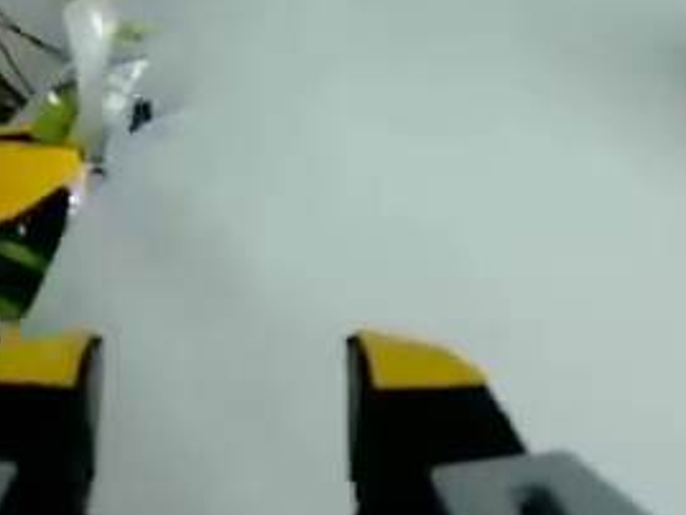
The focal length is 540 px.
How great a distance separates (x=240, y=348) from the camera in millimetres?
251

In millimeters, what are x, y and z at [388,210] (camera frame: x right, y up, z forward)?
(22, 22, 256)

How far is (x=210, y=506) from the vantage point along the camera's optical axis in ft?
0.72

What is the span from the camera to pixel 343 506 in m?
0.21

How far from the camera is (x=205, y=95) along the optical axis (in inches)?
13.06

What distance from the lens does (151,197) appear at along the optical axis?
308mm

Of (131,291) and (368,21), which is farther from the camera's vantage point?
(368,21)

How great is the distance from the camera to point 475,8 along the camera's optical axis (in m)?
0.29

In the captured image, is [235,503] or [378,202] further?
[378,202]

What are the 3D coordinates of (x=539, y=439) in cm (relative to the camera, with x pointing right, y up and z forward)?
(7.9, -7.5, 19.3)

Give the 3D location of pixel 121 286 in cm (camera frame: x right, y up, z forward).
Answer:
(-12.3, -2.1, 28.7)

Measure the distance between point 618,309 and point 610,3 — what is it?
0.17 meters

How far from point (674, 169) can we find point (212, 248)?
0.23m

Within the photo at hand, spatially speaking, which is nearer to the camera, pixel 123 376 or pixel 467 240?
pixel 467 240

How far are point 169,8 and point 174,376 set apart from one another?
309 millimetres

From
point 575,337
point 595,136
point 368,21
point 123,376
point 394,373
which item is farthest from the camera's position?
point 368,21

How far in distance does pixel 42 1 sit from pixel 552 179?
176.5 cm

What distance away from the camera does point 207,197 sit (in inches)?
11.59

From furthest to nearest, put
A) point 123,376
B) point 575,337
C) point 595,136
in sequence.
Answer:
1. point 123,376
2. point 595,136
3. point 575,337

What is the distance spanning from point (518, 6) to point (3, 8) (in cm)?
168.8

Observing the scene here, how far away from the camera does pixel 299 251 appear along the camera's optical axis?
0.26 m

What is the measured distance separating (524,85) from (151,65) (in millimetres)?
272

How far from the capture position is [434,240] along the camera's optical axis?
0.24 m
